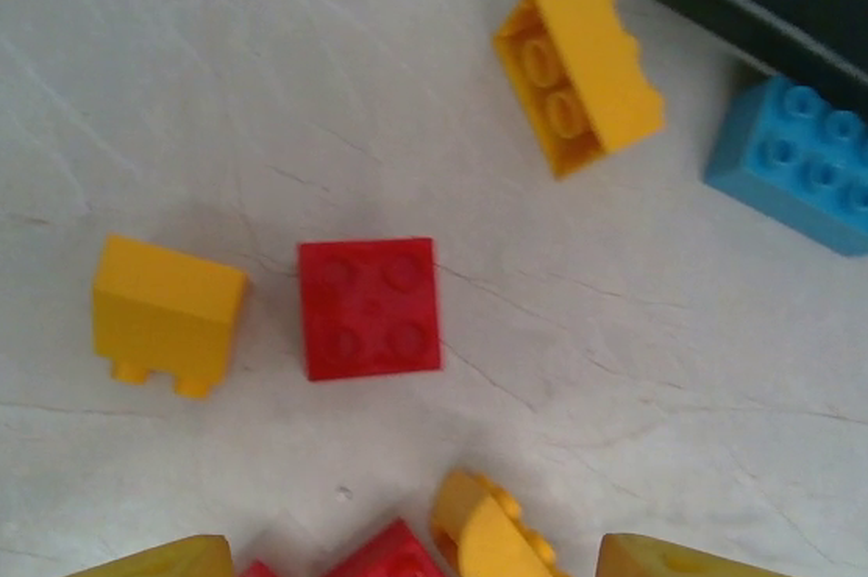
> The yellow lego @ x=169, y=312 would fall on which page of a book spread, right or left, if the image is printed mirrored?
right
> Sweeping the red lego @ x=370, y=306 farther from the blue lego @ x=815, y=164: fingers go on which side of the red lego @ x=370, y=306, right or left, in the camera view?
right
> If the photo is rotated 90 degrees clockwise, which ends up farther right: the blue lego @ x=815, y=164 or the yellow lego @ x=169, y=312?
the blue lego
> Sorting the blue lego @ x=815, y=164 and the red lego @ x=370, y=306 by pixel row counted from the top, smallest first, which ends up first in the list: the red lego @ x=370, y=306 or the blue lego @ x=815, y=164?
the blue lego
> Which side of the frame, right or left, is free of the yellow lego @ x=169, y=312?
right
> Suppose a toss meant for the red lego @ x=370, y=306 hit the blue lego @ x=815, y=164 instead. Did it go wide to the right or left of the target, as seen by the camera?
right
